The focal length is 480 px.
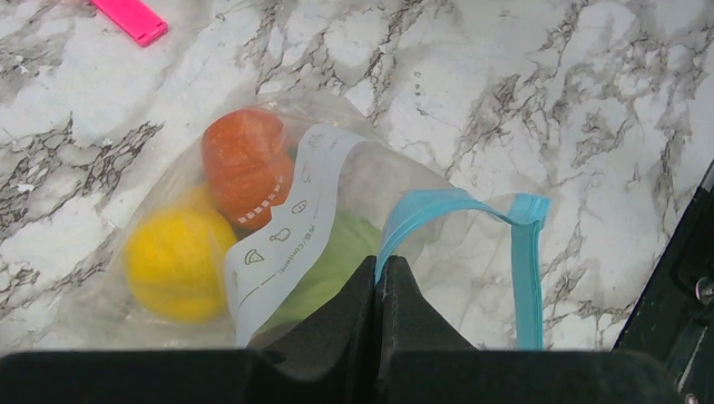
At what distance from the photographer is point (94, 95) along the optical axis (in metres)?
0.36

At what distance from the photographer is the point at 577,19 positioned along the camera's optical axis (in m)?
0.47

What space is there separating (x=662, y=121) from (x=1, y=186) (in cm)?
55.2

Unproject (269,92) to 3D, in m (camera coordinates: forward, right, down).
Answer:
(0.384, -0.067, -0.085)

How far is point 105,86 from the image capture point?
0.36m

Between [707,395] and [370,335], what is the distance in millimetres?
431

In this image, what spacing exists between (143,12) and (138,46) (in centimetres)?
2.6

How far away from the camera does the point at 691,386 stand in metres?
0.37

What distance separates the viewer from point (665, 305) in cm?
39.4

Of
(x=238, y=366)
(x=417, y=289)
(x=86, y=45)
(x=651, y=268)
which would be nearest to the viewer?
(x=238, y=366)

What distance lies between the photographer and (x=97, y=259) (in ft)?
1.07

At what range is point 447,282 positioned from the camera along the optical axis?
36.4 cm

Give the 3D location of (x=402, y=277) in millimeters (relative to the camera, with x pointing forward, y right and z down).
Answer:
(121, 12, 19)

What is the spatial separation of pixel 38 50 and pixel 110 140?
83mm

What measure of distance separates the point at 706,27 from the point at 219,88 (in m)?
0.53

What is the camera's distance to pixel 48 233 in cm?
32.5

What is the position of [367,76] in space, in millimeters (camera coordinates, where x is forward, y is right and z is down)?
(405, 9, -105)

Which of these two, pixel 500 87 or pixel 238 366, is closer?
pixel 238 366

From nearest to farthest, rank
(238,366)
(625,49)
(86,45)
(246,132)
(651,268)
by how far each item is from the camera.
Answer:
(238,366), (246,132), (86,45), (651,268), (625,49)

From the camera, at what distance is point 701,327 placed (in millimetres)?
392

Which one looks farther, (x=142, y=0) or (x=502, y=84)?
(x=502, y=84)

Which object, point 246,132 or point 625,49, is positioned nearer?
point 246,132

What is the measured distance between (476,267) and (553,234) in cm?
7.9
